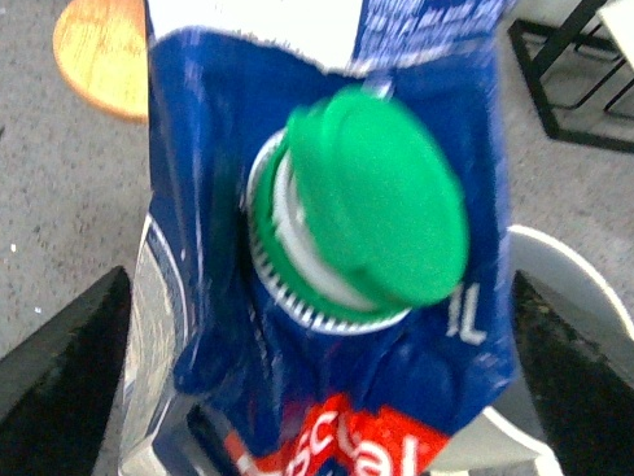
1. Suppose the picture is reflected across a vertical line. Would the green cap at 372,200 then sit to the right or left of the milk?
left
2. Counting objects from the left edge of the photo, would the milk be counted before the green cap at 372,200?
yes
